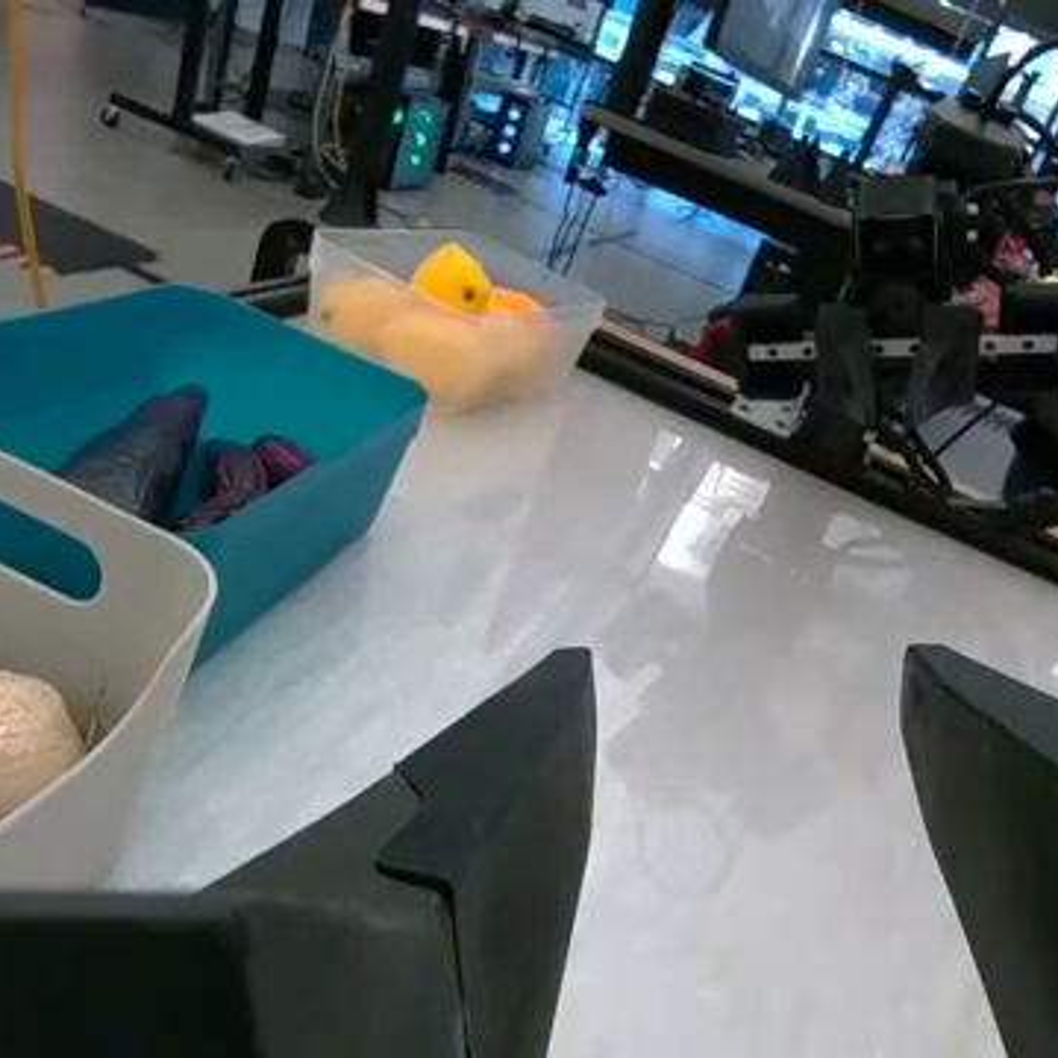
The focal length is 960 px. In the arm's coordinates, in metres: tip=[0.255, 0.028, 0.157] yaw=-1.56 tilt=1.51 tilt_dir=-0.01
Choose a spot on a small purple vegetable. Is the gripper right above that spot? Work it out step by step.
Small purple vegetable: at (233, 468)
Where the gripper would land: below the image
Offset right in the image ≈ -0.148 m
Offset up in the image ≈ 0.280 m
Image right, in the arm's axes = (cos(yaw), sin(yaw)) = (cos(-1.56), sin(-1.56)) = (0.011, -1.000)
Image up, in the arm's axes = (-sin(yaw), cos(yaw)) = (1.000, 0.011)
Move = offset right × image right + offset up × image up = -0.148 × (0.011, -1.000) + 0.280 × (1.000, 0.011) = (0.278, 0.151) m
New position = tip + move = (0.255, 0.028) + (0.278, 0.151) = (0.533, 0.179) m
Length of the move = √(0.278² + 0.151²) = 0.316 m
Lined up (within 0.02 m)? 0.316 ≥ 0.02, so no
